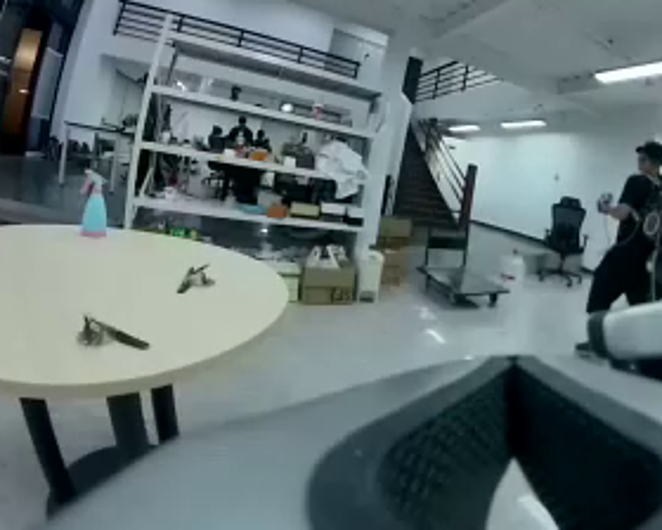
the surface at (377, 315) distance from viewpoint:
123.5 inches
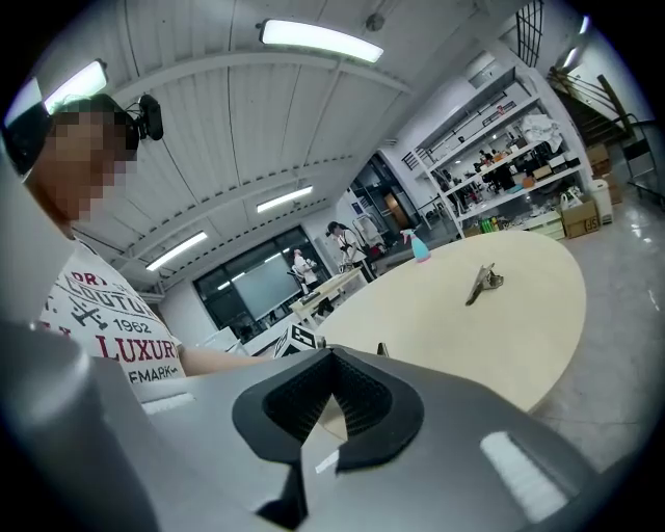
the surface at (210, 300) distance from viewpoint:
139.8 inches
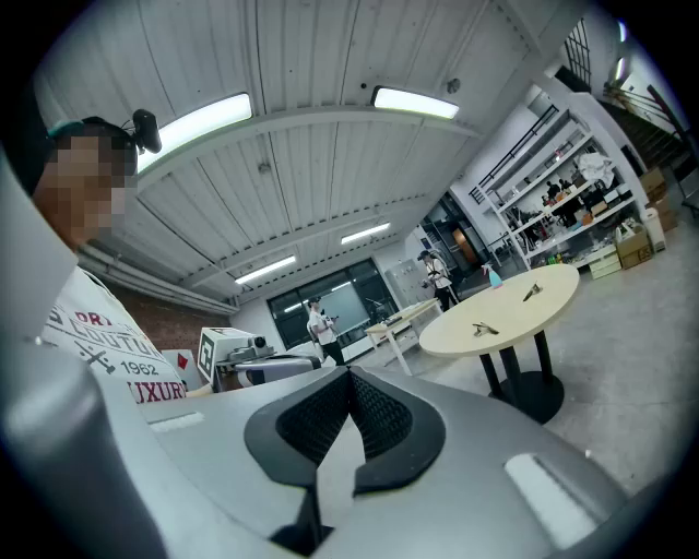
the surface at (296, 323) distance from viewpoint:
178.3 inches
